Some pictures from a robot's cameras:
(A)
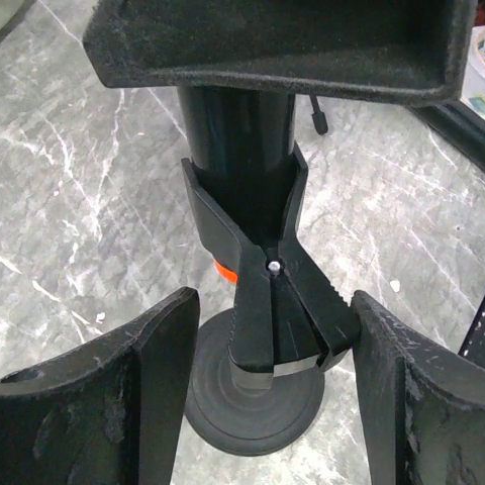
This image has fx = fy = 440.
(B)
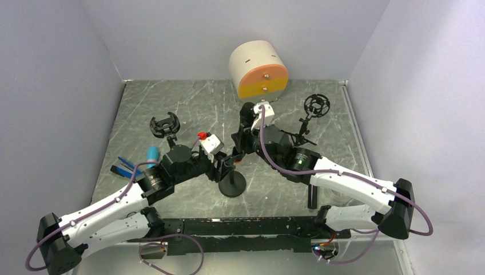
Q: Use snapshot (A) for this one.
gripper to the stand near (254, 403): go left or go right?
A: left
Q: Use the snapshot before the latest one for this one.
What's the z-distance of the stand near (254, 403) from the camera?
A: 31.9 cm
